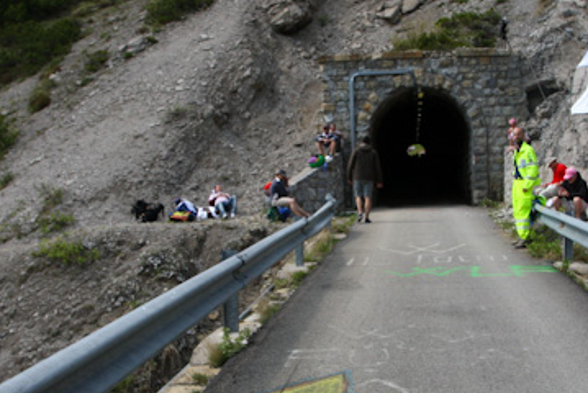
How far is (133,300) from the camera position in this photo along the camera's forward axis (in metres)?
11.3

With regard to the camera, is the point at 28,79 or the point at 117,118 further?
the point at 28,79

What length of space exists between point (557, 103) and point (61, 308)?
15.8 m

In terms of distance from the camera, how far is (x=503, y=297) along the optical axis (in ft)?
25.6

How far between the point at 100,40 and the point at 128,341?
27.4 metres

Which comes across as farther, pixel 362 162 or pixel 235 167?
pixel 235 167

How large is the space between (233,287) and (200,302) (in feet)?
3.06

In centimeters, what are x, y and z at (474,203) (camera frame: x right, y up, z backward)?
(582, -25, -2307)

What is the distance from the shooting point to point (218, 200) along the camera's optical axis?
61.3 ft

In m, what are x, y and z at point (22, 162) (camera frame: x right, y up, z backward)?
(-8.63, 1.02, -23.70)

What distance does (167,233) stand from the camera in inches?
550

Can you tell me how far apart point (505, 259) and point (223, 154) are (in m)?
14.4

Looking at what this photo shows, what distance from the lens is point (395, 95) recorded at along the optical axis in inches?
942

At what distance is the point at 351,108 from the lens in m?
23.9

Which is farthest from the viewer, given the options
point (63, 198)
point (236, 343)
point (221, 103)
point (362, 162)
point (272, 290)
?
point (221, 103)

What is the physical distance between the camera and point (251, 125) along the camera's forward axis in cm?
2535

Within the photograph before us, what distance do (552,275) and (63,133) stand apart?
1923 cm

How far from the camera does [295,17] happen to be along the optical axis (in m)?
29.0

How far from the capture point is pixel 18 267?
42.0 feet

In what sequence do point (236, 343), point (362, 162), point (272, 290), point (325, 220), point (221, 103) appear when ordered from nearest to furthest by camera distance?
point (236, 343) → point (272, 290) → point (325, 220) → point (362, 162) → point (221, 103)

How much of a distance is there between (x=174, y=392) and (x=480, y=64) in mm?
20157

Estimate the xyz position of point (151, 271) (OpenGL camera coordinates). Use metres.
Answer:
(-2.32, -1.23, -11.90)

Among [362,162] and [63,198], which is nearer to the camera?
[362,162]
